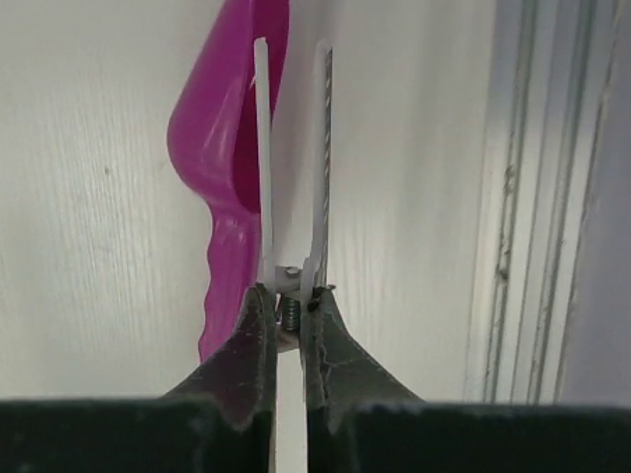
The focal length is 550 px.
What distance is the spot at pixel (x=59, y=205) from the camera at?
Answer: About 305 millimetres.
Given 780 millimetres, is the spot at pixel (x=190, y=296) nearer the camera than that? Answer yes or no.
Answer: Yes.
Can you see whether the spot at pixel (x=624, y=151) or the spot at pixel (x=32, y=309) is farther from the camera?
Answer: The spot at pixel (x=32, y=309).
how far is it the spot at pixel (x=624, y=151) to the spot at pixel (x=59, y=205)
Answer: About 306 millimetres.
Based on this photo, what's the distance between the spot at pixel (x=578, y=145) and the spot at pixel (x=190, y=296)?
Answer: About 233 millimetres.
Estimate depth: the spot at pixel (x=578, y=145).
Answer: About 297 millimetres.
The spot at pixel (x=374, y=299) is how far from the camera?
Answer: About 313 millimetres.
what depth is the spot at pixel (x=45, y=179) at
Answer: About 301 millimetres.
